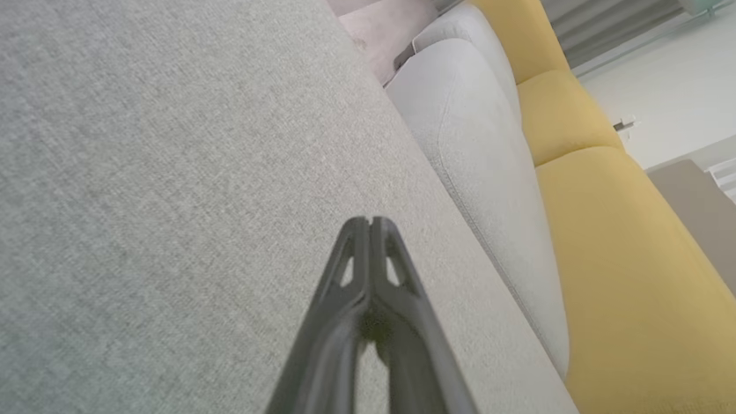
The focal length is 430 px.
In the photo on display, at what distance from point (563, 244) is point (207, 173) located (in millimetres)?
1199

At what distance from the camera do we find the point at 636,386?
774mm

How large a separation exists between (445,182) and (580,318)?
1.818ft

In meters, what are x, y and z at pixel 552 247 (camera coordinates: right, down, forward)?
(0.516, 0.112, 1.204)

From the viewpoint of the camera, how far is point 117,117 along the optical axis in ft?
0.522

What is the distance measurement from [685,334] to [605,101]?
7.180 feet

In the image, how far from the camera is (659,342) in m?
0.815

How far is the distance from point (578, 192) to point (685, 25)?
7.988 feet

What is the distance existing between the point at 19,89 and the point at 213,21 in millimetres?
116

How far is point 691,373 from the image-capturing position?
2.434 feet

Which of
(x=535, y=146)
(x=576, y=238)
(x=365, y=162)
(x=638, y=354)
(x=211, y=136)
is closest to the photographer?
(x=211, y=136)

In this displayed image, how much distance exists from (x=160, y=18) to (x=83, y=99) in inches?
2.66

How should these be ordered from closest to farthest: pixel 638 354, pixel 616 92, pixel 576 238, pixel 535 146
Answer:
pixel 638 354, pixel 576 238, pixel 535 146, pixel 616 92

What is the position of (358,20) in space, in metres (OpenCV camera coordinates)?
(-0.036, -0.726, 1.648)

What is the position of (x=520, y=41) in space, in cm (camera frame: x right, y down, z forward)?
(92.6, -100.4, 257.1)

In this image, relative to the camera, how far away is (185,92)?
191 millimetres

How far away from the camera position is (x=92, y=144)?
148 mm

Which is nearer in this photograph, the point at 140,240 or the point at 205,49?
the point at 140,240

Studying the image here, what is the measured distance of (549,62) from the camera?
8.489 ft

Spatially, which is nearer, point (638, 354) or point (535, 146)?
point (638, 354)

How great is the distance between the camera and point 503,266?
69.2cm

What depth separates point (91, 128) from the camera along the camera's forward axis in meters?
0.149
